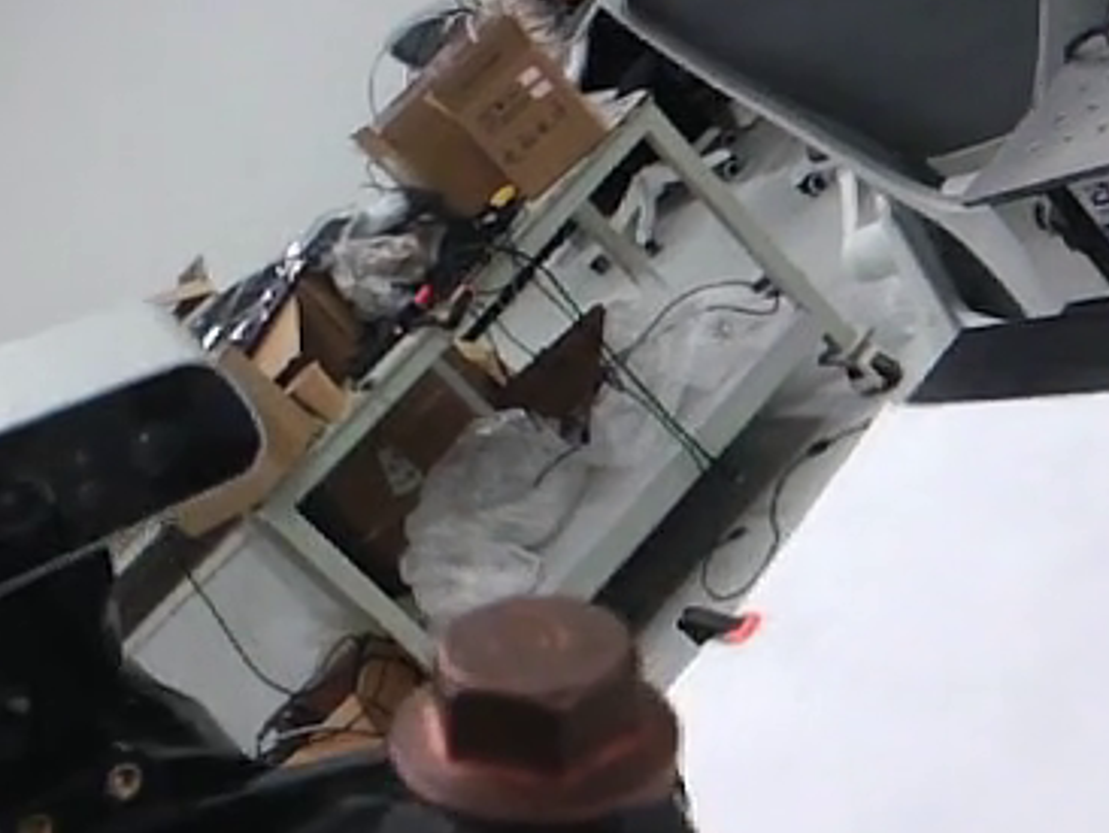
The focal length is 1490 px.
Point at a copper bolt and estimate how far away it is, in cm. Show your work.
Position in the image: (537, 725)
Endpoints: (401, 710), (671, 710)
Apparent size = 671 − 401 = 270 px
True size ≈ 1.9 cm
Depth = focal length × true size / apparent size = 1490 × 1.9 / 270 = 10.5 cm
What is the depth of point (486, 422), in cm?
287.6
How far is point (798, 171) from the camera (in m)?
3.62
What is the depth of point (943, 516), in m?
0.73
